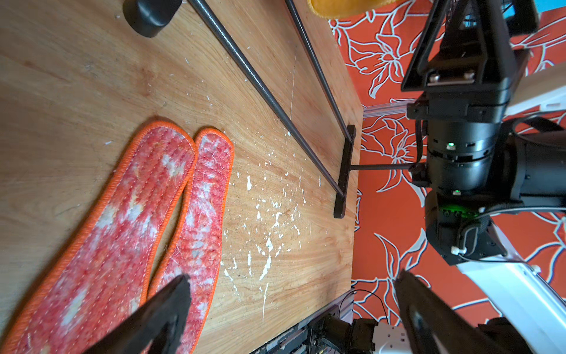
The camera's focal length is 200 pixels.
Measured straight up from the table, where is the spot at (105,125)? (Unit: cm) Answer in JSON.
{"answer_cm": 0.0}

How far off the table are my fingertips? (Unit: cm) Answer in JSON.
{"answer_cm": 15.6}

